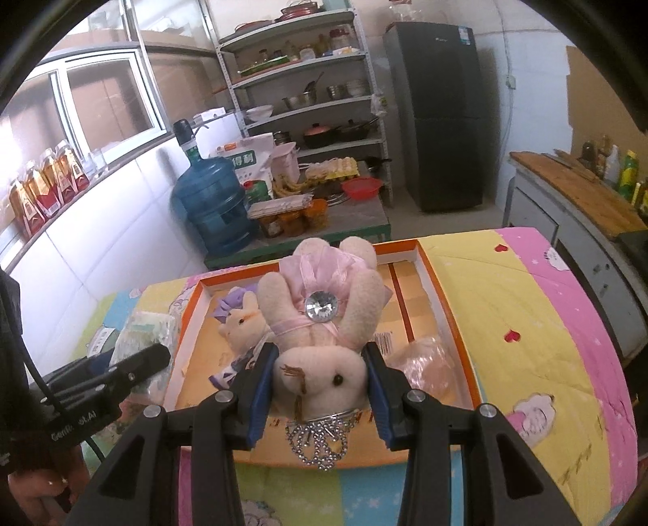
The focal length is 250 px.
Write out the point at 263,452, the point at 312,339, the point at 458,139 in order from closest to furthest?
the point at 312,339 < the point at 263,452 < the point at 458,139

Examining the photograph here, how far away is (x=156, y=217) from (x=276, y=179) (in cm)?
70.2

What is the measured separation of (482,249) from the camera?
0.929 ft

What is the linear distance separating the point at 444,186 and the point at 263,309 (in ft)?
6.305

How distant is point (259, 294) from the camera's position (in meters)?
0.125

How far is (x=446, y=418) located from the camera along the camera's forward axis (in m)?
0.061

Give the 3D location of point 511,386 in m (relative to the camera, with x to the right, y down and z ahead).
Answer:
(0.169, 0.092, 0.157)

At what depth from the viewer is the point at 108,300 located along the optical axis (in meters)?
0.455

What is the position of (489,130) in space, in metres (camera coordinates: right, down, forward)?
(1.251, -1.129, 1.266)

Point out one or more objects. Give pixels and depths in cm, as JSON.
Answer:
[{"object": "patterned tablecloth", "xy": [527, 323], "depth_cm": 19.2}, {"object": "purple bow", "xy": [235, 299], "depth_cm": 27.4}, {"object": "pink dress", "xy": [324, 316], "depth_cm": 11.3}]

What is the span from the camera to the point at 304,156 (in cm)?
175.9

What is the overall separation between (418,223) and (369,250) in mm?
1795

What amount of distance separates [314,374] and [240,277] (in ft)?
0.841

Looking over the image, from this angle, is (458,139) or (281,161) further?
(458,139)

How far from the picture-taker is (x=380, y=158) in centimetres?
176.8

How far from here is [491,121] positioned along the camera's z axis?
3.973ft

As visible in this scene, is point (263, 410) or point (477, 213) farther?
point (477, 213)

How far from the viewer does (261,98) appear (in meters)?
1.606
